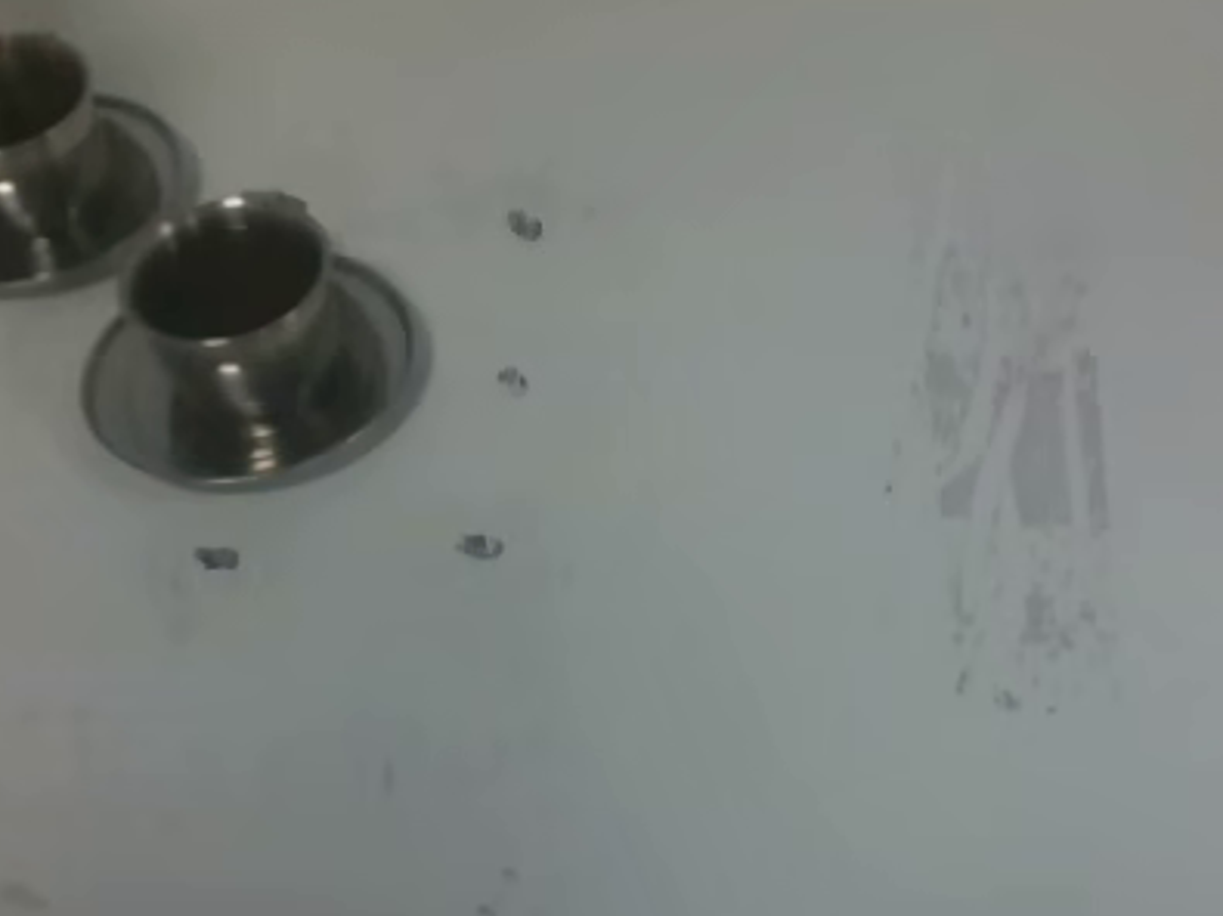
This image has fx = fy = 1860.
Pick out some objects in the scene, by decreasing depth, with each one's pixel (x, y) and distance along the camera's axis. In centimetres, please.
- metal saucer: [379, 372]; 52.7 cm
- metal cup: [233, 298]; 51.7 cm

